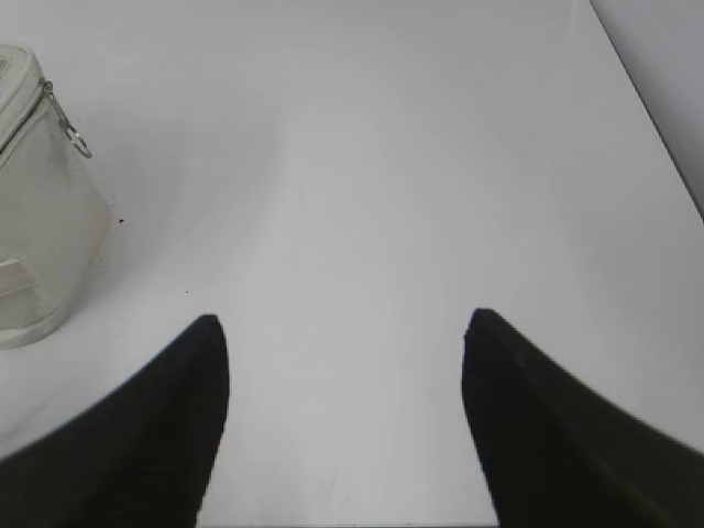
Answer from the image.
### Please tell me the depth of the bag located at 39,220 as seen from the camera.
about 314mm

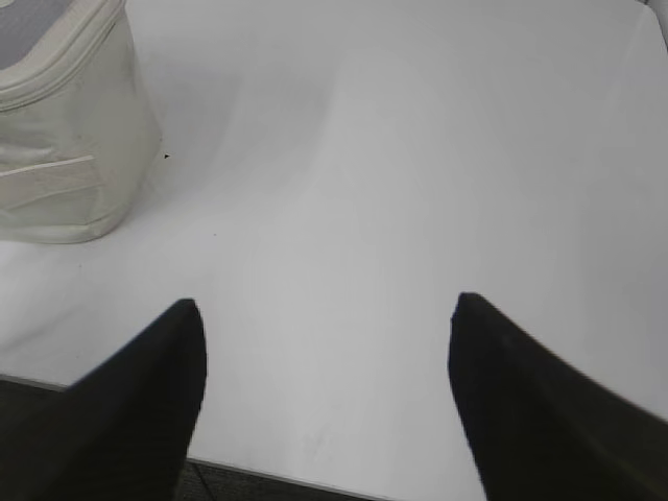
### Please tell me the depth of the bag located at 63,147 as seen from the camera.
about 300mm

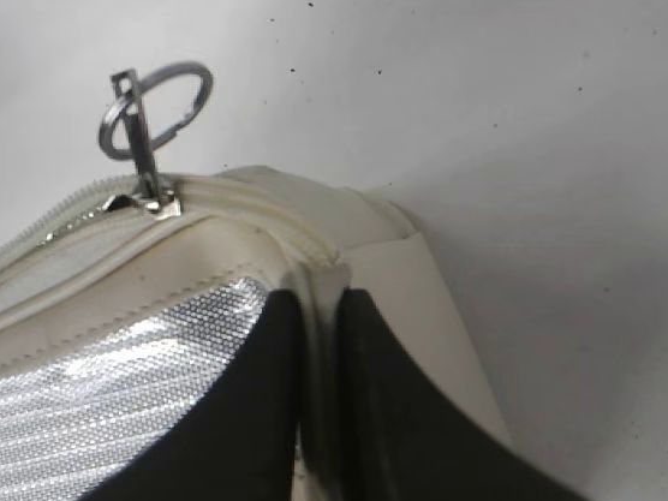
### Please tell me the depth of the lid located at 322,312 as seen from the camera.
about 109mm

